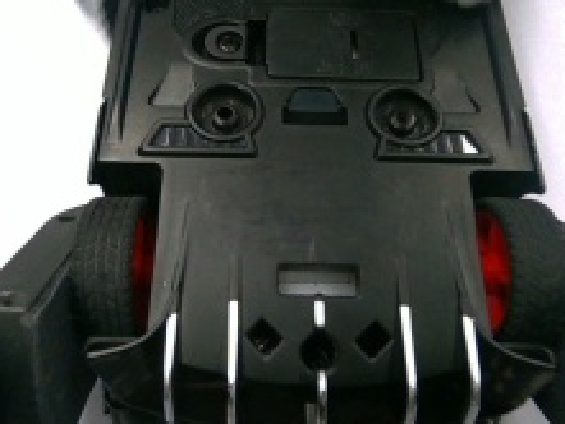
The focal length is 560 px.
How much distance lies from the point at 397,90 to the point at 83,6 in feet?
0.191

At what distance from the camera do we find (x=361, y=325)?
2.57 inches

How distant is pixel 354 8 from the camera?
86 millimetres

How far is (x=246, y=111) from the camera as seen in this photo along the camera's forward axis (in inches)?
3.07

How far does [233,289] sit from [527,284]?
0.037 metres

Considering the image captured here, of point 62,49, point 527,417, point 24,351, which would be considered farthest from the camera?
point 62,49

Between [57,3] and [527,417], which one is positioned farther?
[57,3]

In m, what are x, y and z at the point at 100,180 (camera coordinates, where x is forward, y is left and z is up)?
(0.076, 0.026, 0.005)

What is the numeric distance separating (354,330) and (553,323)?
2.7cm

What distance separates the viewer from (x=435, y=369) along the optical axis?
64 mm

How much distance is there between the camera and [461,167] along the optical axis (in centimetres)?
7.6

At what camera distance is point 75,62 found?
0.421 ft

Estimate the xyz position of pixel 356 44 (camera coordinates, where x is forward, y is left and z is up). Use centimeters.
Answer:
(8.4, -1.1, 2.5)

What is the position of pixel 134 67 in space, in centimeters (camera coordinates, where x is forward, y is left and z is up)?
(8.0, 2.2, 2.1)

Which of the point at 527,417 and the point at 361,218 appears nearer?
the point at 361,218

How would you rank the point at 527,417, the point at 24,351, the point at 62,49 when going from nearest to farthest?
1. the point at 24,351
2. the point at 527,417
3. the point at 62,49

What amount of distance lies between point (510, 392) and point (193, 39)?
0.210 ft

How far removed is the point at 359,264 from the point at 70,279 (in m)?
0.036

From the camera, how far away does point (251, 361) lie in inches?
2.48

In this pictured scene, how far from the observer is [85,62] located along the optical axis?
128mm

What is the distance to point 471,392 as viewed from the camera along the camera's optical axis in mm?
65

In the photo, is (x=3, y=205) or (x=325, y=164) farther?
(x=3, y=205)
